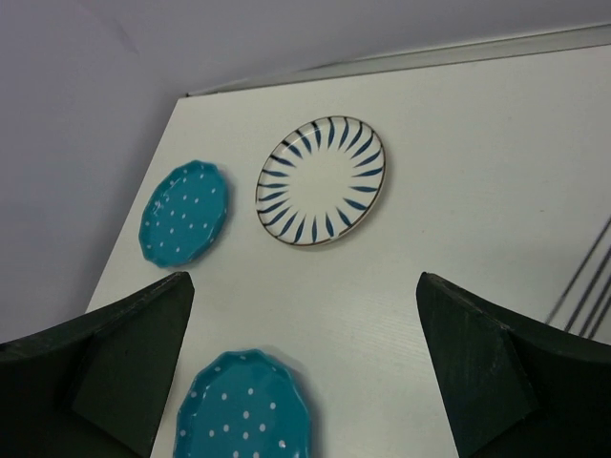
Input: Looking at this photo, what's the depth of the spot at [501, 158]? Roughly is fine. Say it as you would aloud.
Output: forty-two centimetres
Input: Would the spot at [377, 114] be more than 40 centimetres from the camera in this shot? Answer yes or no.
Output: yes
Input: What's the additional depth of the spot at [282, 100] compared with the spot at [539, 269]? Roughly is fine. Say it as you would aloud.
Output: twenty-nine centimetres
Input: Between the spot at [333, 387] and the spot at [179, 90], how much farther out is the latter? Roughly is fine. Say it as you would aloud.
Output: forty-two centimetres
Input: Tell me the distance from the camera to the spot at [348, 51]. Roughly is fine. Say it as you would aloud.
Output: sixty centimetres
